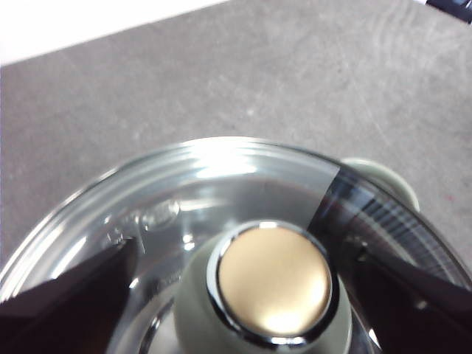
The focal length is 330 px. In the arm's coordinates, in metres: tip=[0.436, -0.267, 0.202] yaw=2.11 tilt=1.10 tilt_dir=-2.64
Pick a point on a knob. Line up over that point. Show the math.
Knob: pixel (269, 283)
Spot straight below the gripper: (241, 245)
Offset right in the image: about 0.010 m
Offset up in the image: about -0.019 m
Image right, in the arm's axes = (cos(yaw), sin(yaw)) = (cos(2.11), sin(2.11)) = (-0.513, 0.858)
Image up, in the arm's axes = (-sin(yaw), cos(yaw)) = (-0.858, -0.513)
Move = offset right * image right + offset up * image up = 0.010 * (-0.513, 0.858) + (-0.019) * (-0.858, -0.513) = (0.011, 0.018) m
New position = tip + move = (0.436, -0.267) + (0.011, 0.018) = (0.447, -0.249) m
Length of the move = sqrt(0.011^2 + 0.018^2) = 0.021 m
Lined up to begin with (within 0.02 m)? 0.021 >= 0.02, so no
